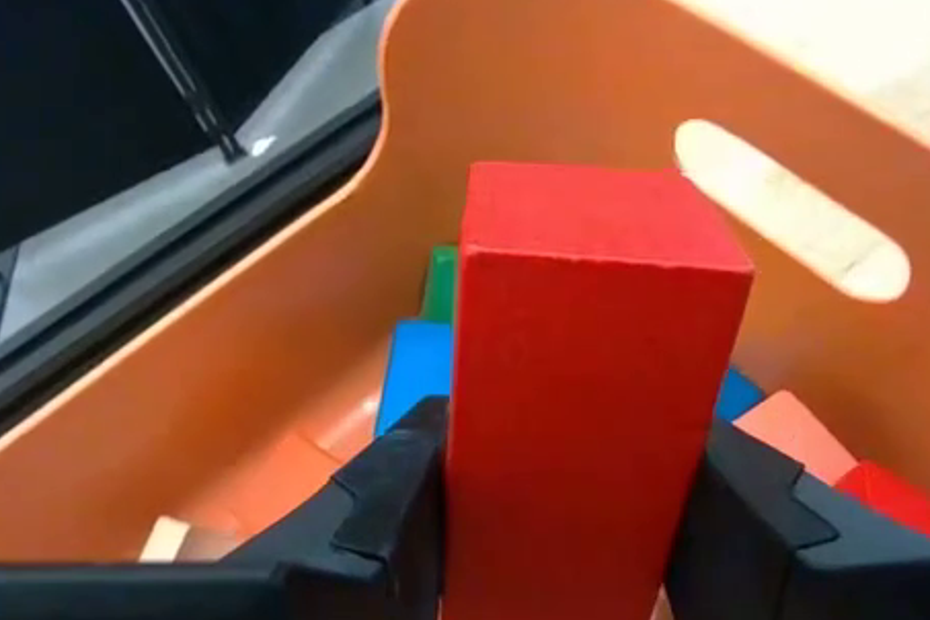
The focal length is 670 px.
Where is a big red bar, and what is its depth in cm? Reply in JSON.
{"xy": [604, 280], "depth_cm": 6.7}
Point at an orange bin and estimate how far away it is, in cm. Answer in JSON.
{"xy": [551, 64], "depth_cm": 16.7}
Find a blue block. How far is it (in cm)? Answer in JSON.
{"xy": [417, 376], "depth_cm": 20.1}
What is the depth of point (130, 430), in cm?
18.0
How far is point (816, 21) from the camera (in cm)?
29.6
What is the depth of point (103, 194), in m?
1.368
